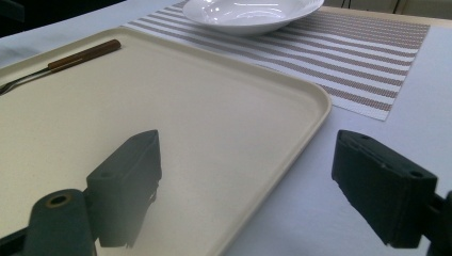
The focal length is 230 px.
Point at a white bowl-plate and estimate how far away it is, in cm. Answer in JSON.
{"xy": [238, 17], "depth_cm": 38.5}
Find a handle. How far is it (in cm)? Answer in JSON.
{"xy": [107, 47], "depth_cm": 33.1}
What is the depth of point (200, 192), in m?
0.152
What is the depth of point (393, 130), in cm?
17.8
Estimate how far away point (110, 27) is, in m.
0.432
